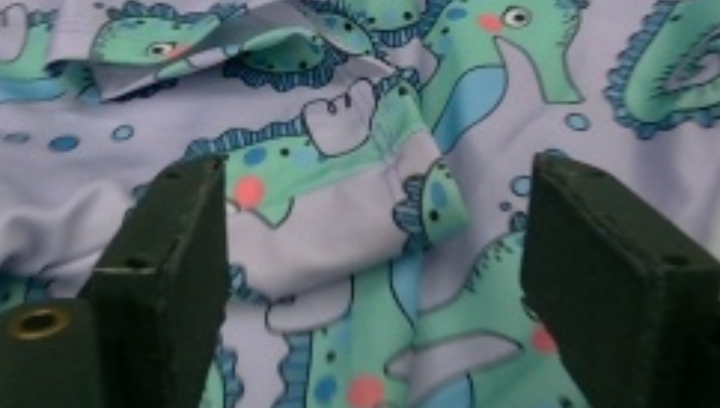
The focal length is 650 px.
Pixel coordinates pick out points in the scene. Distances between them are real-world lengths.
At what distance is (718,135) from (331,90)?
0.333ft

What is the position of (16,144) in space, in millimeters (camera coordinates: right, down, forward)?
(-103, -18, 186)

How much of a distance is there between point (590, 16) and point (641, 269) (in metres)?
0.150

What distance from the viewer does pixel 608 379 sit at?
83 millimetres

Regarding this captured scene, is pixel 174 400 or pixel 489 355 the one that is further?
pixel 489 355

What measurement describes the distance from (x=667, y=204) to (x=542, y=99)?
0.045 metres

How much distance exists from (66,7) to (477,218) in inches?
5.50

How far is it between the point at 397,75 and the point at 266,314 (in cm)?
7.2

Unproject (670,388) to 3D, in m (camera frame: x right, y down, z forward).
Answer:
(0.035, 0.021, 0.077)

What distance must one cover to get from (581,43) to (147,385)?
0.169m

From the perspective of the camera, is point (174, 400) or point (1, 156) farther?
point (1, 156)

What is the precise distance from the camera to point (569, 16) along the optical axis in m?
0.204

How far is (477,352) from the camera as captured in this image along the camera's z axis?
0.488 feet

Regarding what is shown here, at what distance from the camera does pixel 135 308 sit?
0.070m

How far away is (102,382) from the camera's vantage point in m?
0.063

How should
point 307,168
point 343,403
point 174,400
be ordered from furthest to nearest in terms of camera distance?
point 307,168 > point 343,403 > point 174,400

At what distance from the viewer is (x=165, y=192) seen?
0.300 feet

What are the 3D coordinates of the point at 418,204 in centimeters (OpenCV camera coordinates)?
(1.3, 0.0, 15.2)

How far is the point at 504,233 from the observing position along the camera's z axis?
0.161 m

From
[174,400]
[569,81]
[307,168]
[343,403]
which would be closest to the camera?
[174,400]

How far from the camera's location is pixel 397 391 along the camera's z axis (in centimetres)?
14.6

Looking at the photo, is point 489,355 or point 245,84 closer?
point 489,355

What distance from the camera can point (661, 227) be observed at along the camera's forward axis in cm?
8.2
